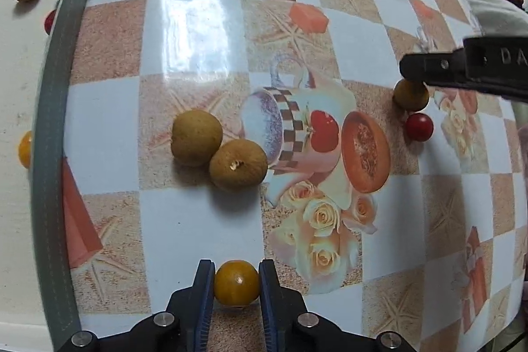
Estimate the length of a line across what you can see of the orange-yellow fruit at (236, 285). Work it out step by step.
Real size: about 2.0 cm
Edges: (236, 260), (236, 306)
Apparent size = 306 - 260 = 46 px
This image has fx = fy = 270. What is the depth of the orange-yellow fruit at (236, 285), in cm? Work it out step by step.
Depth = focal length * real size / apparent size = 270 * 2.0 / 46 = 11.7 cm
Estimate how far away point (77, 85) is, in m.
0.13
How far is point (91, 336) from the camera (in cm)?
6.7
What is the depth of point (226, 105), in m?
0.14
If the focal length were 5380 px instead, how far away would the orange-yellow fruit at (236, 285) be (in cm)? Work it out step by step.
Depth = focal length * real size / apparent size = 5380 * 2.0 / 46 = 233.9 cm
